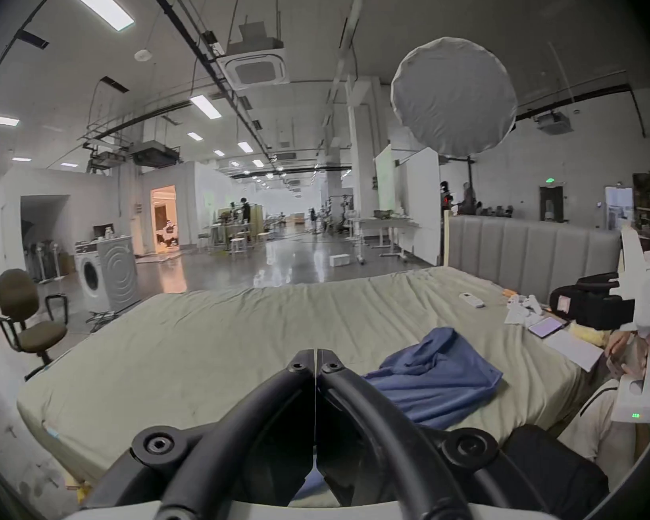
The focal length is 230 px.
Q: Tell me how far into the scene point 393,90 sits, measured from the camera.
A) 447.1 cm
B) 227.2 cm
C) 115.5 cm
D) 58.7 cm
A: C)
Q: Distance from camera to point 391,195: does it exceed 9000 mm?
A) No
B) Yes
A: A)
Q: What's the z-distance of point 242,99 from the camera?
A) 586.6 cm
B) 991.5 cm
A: A)
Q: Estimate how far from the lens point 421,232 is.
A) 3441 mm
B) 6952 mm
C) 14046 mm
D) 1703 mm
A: A)
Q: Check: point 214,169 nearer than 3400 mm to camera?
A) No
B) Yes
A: A)
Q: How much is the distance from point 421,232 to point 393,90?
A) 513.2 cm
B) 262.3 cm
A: B)
